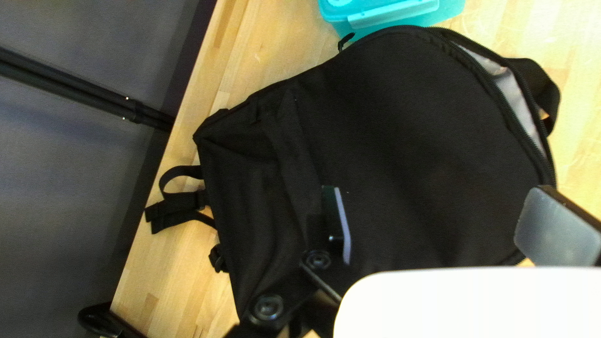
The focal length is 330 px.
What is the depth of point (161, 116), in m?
0.740
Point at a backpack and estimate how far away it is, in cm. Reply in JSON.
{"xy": [374, 162], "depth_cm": 35.9}
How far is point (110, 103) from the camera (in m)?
0.632
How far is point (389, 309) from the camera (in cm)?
7.2
